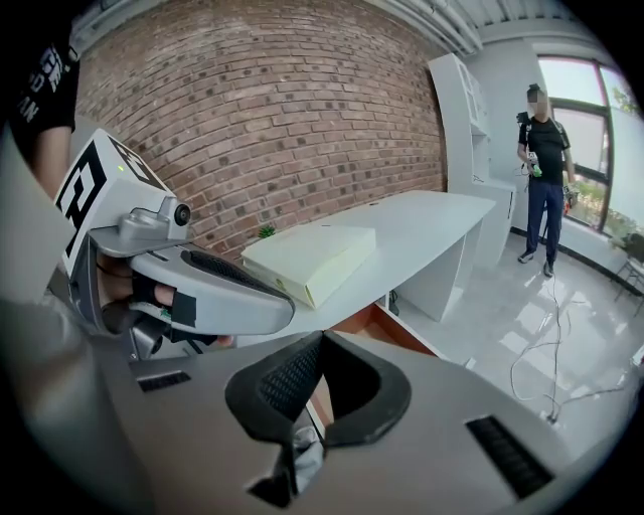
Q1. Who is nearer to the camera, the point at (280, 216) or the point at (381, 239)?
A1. the point at (381, 239)

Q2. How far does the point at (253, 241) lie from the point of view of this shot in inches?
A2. 28.4 inches

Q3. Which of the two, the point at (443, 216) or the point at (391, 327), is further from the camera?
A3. the point at (443, 216)

